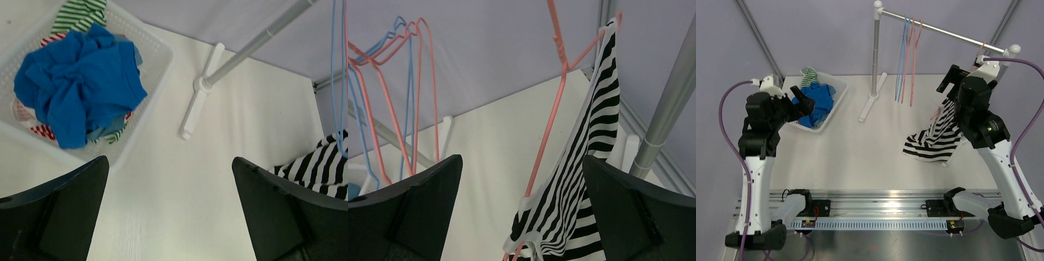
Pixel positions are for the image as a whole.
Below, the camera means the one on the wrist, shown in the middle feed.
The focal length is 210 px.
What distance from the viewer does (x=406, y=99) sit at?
0.629 meters

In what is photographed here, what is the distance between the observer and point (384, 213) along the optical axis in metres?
0.068

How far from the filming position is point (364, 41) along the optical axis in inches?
18.68

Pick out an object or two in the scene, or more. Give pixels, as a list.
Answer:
- pink wire hanger [558,97]

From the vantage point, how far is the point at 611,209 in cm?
10.3

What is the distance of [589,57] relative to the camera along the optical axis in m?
0.726

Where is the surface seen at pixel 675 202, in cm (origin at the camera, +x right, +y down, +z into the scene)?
(4.9, 2.2, 6.8)

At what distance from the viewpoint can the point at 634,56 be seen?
22.07 inches

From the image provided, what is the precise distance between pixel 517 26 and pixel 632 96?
39.3cm

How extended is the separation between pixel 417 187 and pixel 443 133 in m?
0.648

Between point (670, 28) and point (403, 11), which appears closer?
point (670, 28)

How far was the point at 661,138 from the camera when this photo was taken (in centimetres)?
22.1

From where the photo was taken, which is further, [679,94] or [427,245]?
[679,94]

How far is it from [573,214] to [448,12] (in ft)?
1.702

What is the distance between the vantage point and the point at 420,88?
61.6cm

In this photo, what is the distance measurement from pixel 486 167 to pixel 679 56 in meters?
0.540

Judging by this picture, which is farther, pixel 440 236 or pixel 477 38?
pixel 477 38

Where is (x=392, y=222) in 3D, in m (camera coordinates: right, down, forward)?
(-0.045, 0.030, 0.072)
